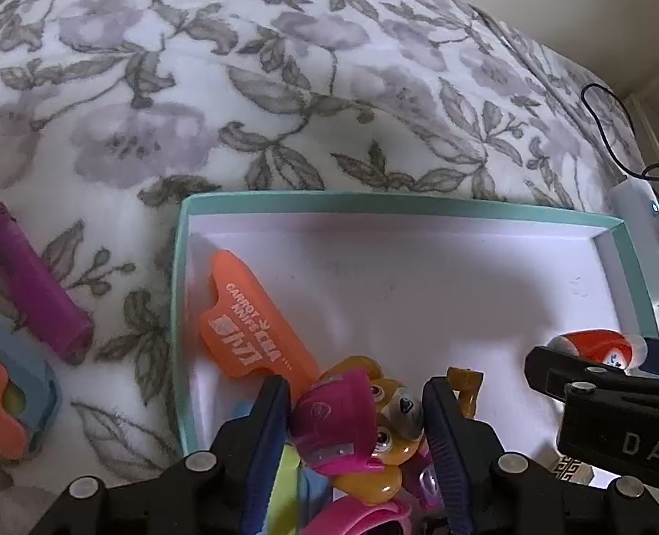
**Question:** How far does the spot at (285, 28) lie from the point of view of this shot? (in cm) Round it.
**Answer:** 24 centimeters

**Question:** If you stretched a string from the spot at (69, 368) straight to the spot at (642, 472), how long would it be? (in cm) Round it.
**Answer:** 20 centimeters

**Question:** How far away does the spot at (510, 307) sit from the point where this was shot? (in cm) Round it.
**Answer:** 21 centimeters

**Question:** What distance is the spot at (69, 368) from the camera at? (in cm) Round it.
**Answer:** 13 centimeters

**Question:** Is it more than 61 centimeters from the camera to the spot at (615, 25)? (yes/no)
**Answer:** No

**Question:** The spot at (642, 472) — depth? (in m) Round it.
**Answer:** 0.07 meters

